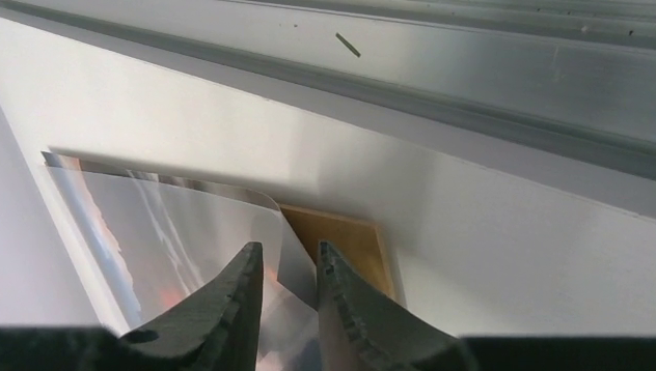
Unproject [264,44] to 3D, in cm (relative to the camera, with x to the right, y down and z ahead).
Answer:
(-2.6, -5.8, 18.4)

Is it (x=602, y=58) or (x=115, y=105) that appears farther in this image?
(x=115, y=105)

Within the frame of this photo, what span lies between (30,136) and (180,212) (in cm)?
28.0

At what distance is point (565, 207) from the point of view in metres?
0.11

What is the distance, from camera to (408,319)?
0.08 m

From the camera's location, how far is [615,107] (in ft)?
0.38

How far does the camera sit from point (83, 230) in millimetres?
430

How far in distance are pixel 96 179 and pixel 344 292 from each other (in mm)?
294

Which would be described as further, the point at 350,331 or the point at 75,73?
the point at 75,73

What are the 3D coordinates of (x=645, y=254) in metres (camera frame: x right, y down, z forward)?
(0.072, 0.016, 0.106)

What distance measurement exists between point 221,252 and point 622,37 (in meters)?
0.20

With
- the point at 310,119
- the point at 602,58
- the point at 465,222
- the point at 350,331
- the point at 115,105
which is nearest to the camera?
the point at 350,331

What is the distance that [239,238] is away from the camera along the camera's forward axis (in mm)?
223

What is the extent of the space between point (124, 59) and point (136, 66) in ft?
0.04

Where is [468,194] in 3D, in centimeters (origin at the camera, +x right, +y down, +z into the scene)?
(3.9, 0.3, 12.9)

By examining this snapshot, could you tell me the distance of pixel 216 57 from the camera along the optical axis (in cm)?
20.5

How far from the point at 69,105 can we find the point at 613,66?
12.93 inches

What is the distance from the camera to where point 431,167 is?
0.438 feet

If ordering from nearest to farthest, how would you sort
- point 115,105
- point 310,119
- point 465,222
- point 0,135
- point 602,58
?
point 602,58 → point 465,222 → point 310,119 → point 115,105 → point 0,135

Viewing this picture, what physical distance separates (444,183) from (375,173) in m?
0.03

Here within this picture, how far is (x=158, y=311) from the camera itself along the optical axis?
37.9 cm

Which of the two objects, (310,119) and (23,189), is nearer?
(310,119)

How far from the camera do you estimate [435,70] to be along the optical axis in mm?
142
